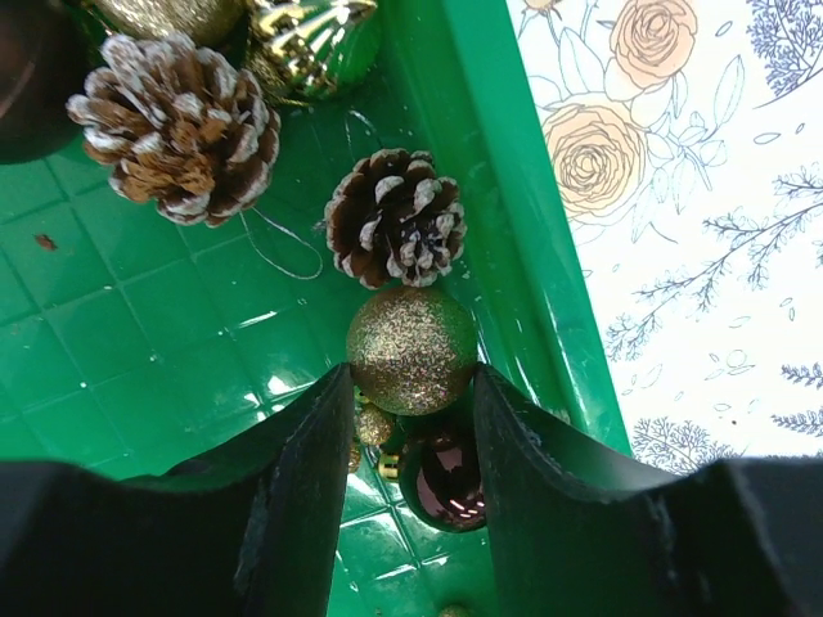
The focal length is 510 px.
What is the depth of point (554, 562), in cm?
6.3
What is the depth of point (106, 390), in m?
0.17
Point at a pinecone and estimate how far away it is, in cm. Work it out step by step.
Pixel: (184, 127)
Endpoints: (134, 200), (220, 55)
Apparent size = √((220 − 134)² + (200 − 55)²) = 169 px
True size ≈ 4.1 cm
Depth = focal length × true size / apparent size = 510 × 4.1 / 169 = 12.4 cm
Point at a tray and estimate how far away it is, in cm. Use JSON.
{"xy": [156, 339], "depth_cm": 16.4}
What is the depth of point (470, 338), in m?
0.14
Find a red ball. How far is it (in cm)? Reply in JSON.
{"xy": [44, 67], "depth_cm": 11.6}
